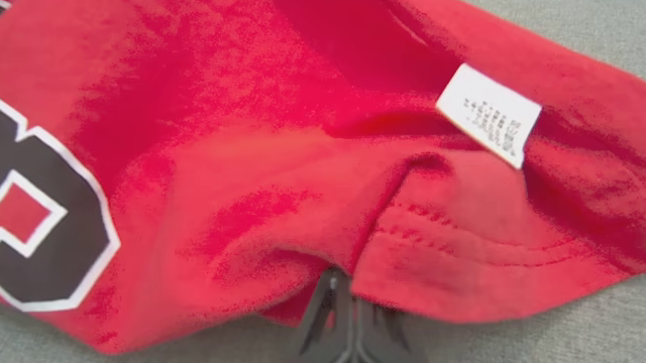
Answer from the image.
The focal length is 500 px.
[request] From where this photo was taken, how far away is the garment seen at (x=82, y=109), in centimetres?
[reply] 14.6cm
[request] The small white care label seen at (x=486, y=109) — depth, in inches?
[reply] 5.4in
